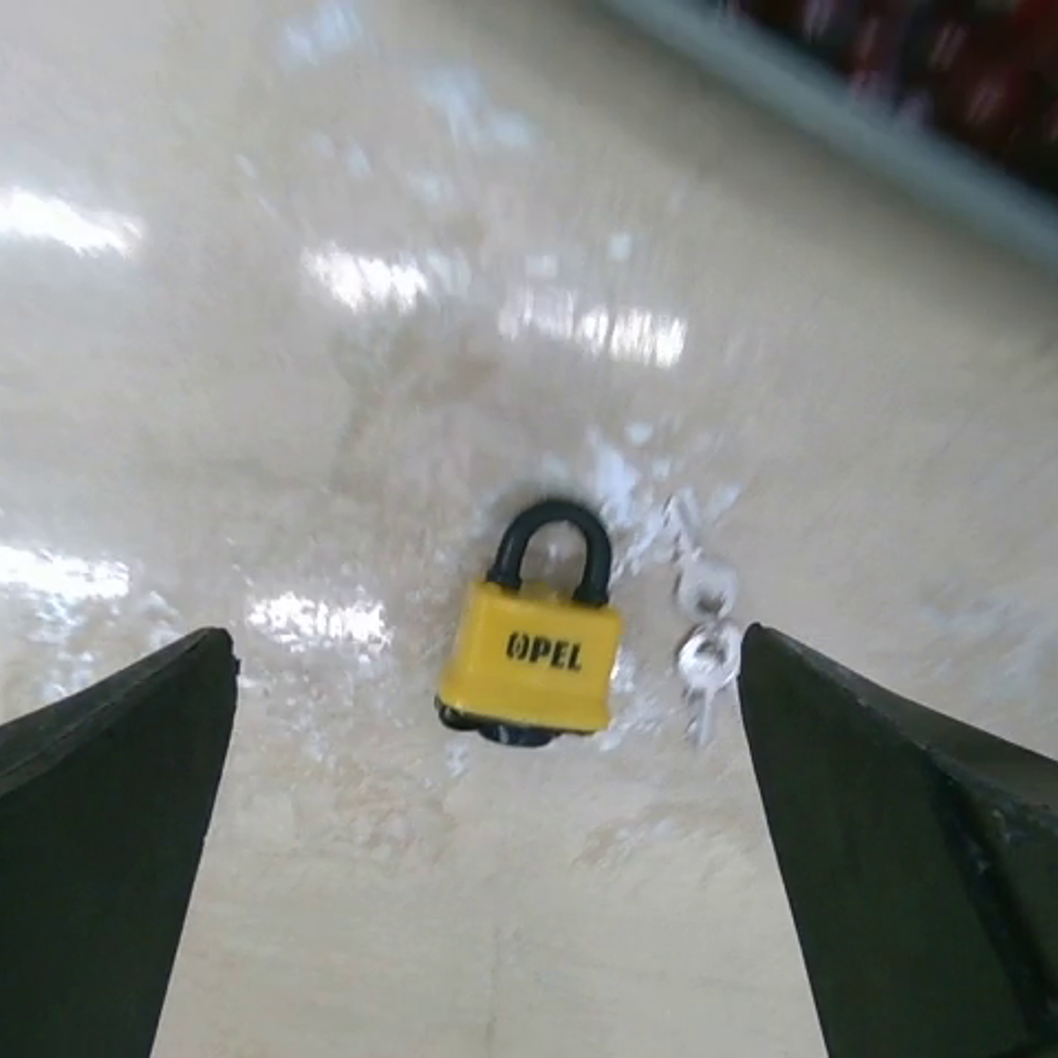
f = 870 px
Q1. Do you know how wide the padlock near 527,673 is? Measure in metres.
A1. 0.044 metres

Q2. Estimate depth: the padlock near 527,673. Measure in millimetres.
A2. 239 millimetres

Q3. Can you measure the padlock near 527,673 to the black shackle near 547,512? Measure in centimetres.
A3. 4.5 centimetres

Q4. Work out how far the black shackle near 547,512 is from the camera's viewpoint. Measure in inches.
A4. 9.6 inches

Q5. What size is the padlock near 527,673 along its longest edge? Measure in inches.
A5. 2.8 inches

